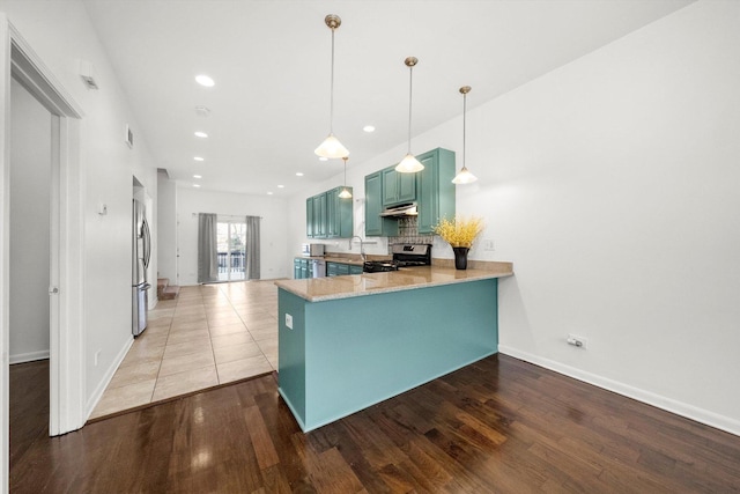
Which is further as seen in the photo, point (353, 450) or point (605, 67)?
point (605, 67)

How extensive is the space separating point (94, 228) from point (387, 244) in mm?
3702

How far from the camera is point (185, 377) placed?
2.44m

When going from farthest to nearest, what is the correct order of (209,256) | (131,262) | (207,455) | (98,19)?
(209,256) → (131,262) → (98,19) → (207,455)

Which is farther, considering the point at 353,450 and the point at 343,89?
the point at 343,89

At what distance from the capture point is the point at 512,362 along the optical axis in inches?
109

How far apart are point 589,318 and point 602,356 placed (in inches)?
12.4

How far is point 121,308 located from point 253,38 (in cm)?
294

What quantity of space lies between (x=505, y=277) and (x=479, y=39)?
223 cm

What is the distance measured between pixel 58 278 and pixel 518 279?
3725 millimetres

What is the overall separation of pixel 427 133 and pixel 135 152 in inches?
153

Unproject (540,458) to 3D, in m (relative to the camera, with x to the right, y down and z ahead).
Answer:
(0.97, 1.20, 1.54)

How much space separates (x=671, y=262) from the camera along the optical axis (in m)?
1.97

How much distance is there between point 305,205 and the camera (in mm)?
8070

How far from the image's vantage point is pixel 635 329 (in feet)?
6.99

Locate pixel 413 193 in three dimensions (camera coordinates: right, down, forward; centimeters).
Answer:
(59, -73, 371)

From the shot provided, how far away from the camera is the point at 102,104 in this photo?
2.24 m

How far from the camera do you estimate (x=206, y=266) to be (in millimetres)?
8109

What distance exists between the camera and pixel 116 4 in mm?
1838

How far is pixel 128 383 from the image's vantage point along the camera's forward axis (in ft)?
7.62

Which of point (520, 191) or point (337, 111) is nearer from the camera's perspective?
point (520, 191)

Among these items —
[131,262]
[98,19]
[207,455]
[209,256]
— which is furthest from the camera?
[209,256]

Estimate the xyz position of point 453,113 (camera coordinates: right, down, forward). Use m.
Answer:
(1.05, -1.66, 3.39)
